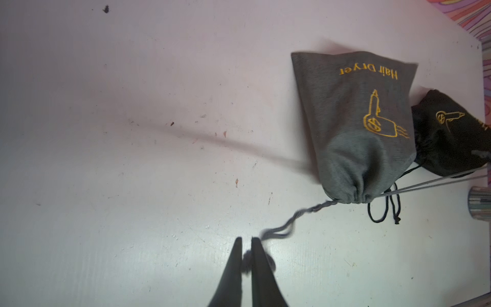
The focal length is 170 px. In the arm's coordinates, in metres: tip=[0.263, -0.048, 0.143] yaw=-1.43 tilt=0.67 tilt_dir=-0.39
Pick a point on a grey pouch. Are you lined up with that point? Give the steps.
Grey pouch: at (353, 87)
Where the gripper would land if it went straight down: (207, 203)
Offset right in the picture ≈ 0.197 m
Offset up in the picture ≈ 0.150 m
Picture right, in the arm's axes = (cos(yaw), sin(yaw)) = (cos(-1.43), sin(-1.43)) = (0.140, -0.990)
Picture up, in the arm's axes = (-sin(yaw), cos(yaw)) = (0.990, 0.140)
Move = offset right × picture right + offset up × picture up = 0.197 × (0.140, -0.990) + 0.150 × (0.990, 0.140) = (0.176, -0.174) m
New position = tip + move = (0.263, -0.048) + (0.176, -0.174) = (0.439, -0.222) m
Distance to move = √(0.176² + (-0.174)²) = 0.247 m
Lined up (within 0.02 m)? 0.247 ≥ 0.02, so no
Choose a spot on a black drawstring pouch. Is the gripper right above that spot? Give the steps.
Black drawstring pouch: at (447, 129)
Where the gripper would land if it went straight down: (207, 203)
Offset right in the picture ≈ 0.431 m
Offset up in the picture ≈ 0.109 m
Picture right, in the arm's axes = (cos(yaw), sin(yaw)) = (cos(-1.43), sin(-1.43)) = (0.140, -0.990)
Picture up, in the arm's axes = (-sin(yaw), cos(yaw)) = (0.990, 0.140)
Move = offset right × picture right + offset up × picture up = 0.431 × (0.140, -0.990) + 0.109 × (0.990, 0.140) = (0.168, -0.411) m
New position = tip + move = (0.263, -0.048) + (0.168, -0.411) = (0.431, -0.459) m
Distance to move = √(0.168² + (-0.411)²) = 0.444 m
Lined up (within 0.02 m)? 0.444 ≥ 0.02, so no
